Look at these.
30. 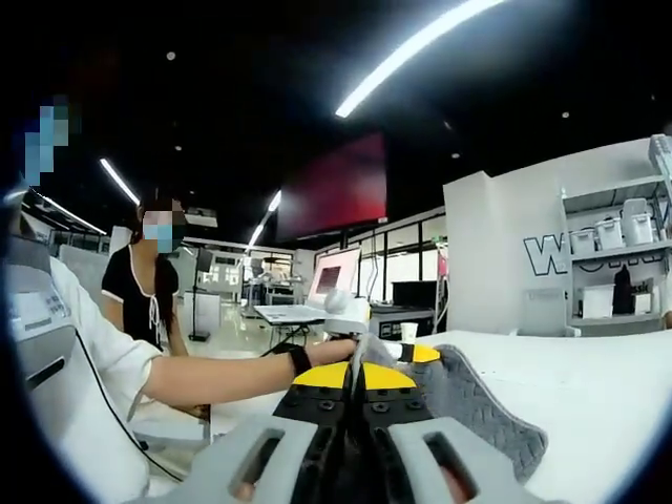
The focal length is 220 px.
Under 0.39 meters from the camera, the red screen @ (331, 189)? no
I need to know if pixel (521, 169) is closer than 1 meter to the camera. no
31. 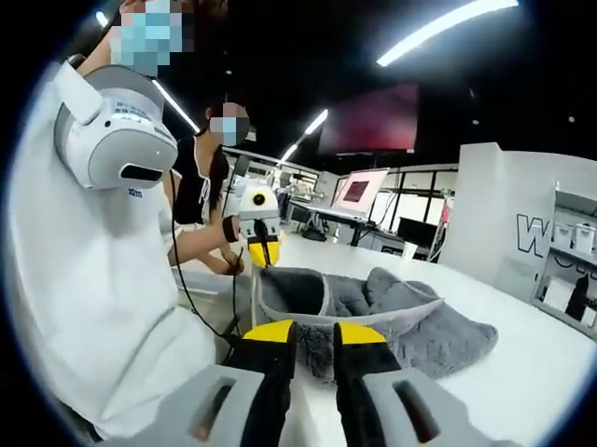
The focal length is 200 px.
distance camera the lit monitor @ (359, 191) Relative to the camera, the lit monitor @ (359, 191) sits at a depth of 0.90 meters.
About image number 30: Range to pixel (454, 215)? Pixel (454, 215) sits 2.75 meters from the camera.
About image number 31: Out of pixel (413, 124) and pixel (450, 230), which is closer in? The nearer to the camera, of pixel (413, 124) and pixel (450, 230), is pixel (413, 124).
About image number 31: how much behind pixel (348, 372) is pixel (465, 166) Relative to the camera, pixel (465, 166) is deeper than pixel (348, 372) by 2.07 meters.
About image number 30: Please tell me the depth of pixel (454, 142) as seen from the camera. Pixel (454, 142) appears at a camera distance of 2.22 meters.
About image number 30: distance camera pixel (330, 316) The depth of pixel (330, 316) is 0.34 meters.
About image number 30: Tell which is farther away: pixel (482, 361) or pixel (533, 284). Looking at pixel (482, 361) and pixel (533, 284), the one further back is pixel (533, 284).
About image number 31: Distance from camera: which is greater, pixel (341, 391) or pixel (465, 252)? Between pixel (465, 252) and pixel (341, 391), the one that lies farther from the camera is pixel (465, 252).
